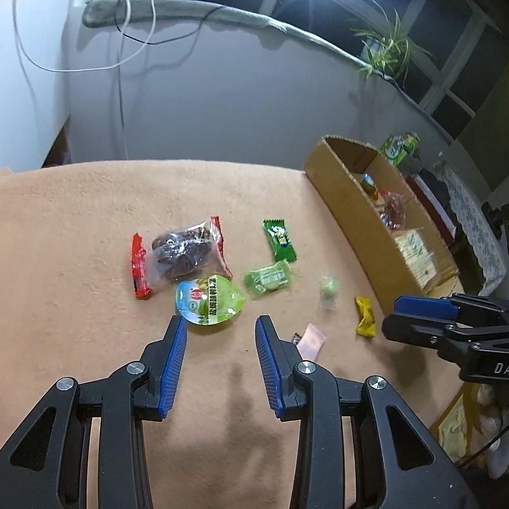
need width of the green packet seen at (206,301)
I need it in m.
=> About 0.036 m
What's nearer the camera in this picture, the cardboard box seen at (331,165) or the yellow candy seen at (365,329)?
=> The yellow candy
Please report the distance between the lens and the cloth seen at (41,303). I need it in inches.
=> About 5.9 in
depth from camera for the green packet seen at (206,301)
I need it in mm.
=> About 173 mm
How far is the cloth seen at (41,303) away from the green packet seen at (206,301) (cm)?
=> About 13.4 cm
